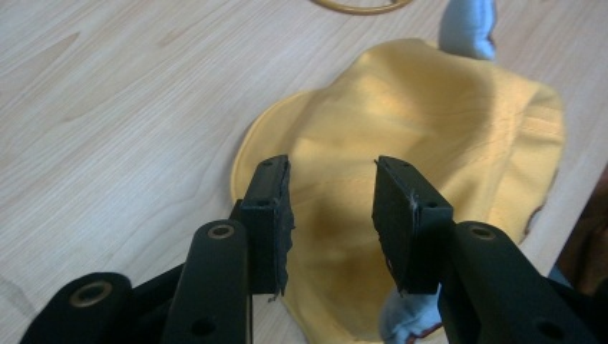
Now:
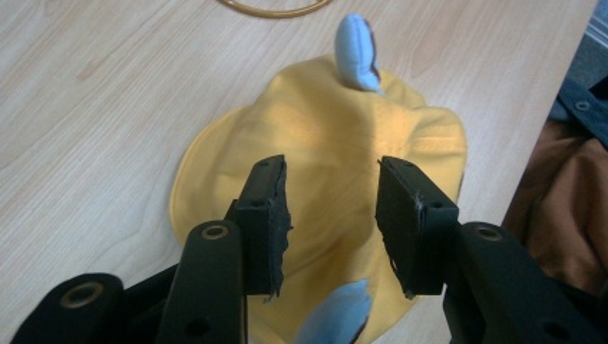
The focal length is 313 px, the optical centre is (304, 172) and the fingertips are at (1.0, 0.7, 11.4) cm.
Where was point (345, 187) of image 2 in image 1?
[438, 158]
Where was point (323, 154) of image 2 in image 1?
[415, 126]
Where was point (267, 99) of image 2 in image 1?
[356, 71]
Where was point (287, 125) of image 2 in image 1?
[379, 95]
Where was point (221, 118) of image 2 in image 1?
[290, 97]
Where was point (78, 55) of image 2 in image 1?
[161, 23]
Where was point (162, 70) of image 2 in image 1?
[237, 47]
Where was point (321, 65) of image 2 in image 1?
[421, 39]
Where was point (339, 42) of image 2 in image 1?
[456, 8]
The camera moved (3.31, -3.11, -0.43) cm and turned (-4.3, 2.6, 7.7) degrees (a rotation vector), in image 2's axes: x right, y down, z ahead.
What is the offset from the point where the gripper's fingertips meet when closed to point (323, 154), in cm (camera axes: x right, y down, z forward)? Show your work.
In image 1: (415, 126)
Lens distortion: small
Without the rotation = (415, 126) rotated by (4.3, -2.6, -7.7) degrees = (392, 89)
Parallax in x = 392 − 323 = 69 px
Pixels from centre = 392 − 304 = 88 px
Depth = (focal length × move right − pixels from centre × move ahead) / parallax = (313 × 3.31 − 88 × (-0.43)) / 69 = (1036.03 − (-37.84)) / 69 = 1073.87 / 69 = 15.6 cm
Right of the camera = (x − centre x) × depth / focal length = (323 − 304) × 15.6 / 313 = 0.9 cm
Down from the camera = (y − centre y) × depth / focal length = (154 − 172) × 15.6 / 313 = -0.9 cm
Offset = (right, down, depth) − fingertips = (0.9, -0.9, 15.6) − (1.0, 0.7, 11.4) = (-0.1, -1.6, 4.2) cm
Between the fingers? no
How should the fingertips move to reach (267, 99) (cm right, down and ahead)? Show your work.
In image 1: (356, 71)
Lens distortion: small
Without the rotation = (356, 71) rotated by (4.3, -2.6, -7.7) degrees = (327, 40)
Parallax in x = 327 − 267 = 60 px
Pixels from centre = 327 − 304 = 23 px
Depth = (focal length × move right − pixels from centre × move ahead) / parallax = (313 × 3.31 − 23 × (-0.43)) / 60 = (1036.03 − (-9.89)) / 60 = 1045.92 / 60 = 17.4 cm
Right of the camera = (x − centre x) × depth / focal length = (267 − 304) × 17.4 / 313 = -2.1 cm
Down from the camera = (y − centre y) × depth / focal length = (99 − 172) × 17.4 / 313 = -4.1 cm
Offset = (right, down, depth) − fingertips = (-2.1, -4.1, 17.4) − (1.0, 0.7, 11.4) = (-3.1, -4.8, 6.0) cm
Between the fingers? no
